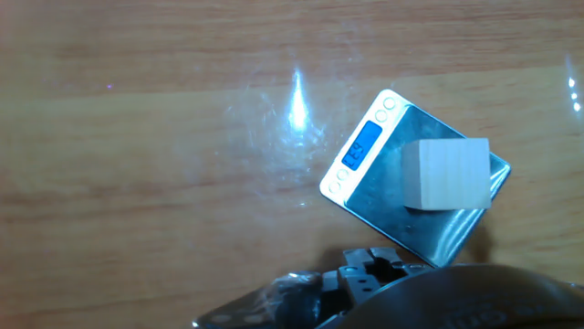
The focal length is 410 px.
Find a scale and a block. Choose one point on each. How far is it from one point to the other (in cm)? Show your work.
Scale: at (361, 183), depth: about 34.3 cm
Block: at (444, 164), depth: about 29.0 cm
Difference across the image: about 5.2 cm
Depth difference = 34.3 - 29.0 = 5.3 cm
Distance = sqrt(difference across the image^2 + depth difference^2) = sqrt(5.2^2 + 5.3^2) = 7.4 cm
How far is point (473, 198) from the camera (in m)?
0.290
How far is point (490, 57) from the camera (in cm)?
35.6
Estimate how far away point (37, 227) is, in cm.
36.2
